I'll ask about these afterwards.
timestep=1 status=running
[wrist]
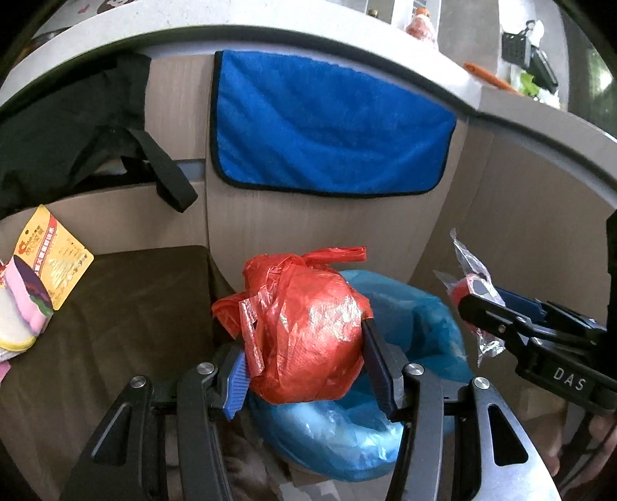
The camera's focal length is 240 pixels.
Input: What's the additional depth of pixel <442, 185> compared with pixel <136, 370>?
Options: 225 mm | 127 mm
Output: 225 mm
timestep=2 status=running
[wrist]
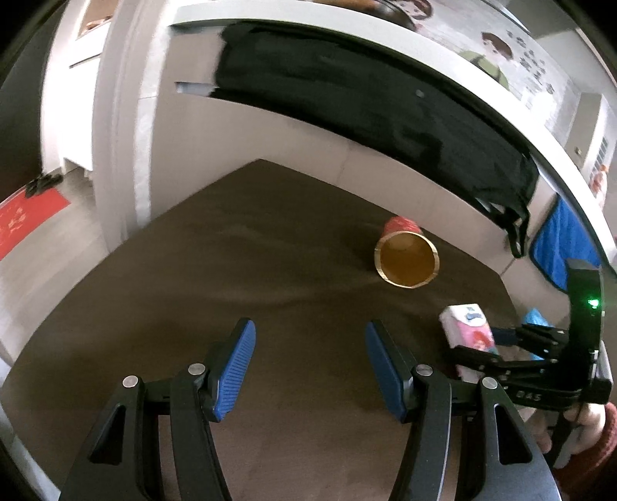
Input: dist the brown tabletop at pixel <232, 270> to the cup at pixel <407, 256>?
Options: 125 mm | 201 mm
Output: 201 mm
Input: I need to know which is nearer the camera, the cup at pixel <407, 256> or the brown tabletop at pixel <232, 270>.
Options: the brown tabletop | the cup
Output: the brown tabletop
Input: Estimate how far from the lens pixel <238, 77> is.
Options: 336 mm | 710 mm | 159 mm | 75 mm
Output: 336 mm
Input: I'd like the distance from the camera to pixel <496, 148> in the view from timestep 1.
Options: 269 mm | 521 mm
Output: 269 mm
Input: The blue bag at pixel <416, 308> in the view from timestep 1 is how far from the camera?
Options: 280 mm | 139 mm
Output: 280 mm
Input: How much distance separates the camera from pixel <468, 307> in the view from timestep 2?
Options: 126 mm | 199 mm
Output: 199 mm
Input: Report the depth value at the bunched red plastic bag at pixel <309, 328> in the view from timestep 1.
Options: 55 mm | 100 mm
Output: 100 mm
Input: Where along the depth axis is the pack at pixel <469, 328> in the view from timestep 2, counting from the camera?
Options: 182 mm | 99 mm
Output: 182 mm
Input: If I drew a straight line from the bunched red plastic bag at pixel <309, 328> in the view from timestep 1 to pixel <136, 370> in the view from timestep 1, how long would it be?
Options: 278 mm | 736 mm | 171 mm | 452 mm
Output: 171 mm
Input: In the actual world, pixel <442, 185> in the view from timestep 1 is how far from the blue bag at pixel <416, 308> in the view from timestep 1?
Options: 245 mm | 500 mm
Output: 245 mm
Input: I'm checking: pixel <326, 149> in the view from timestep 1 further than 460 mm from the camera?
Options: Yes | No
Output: No
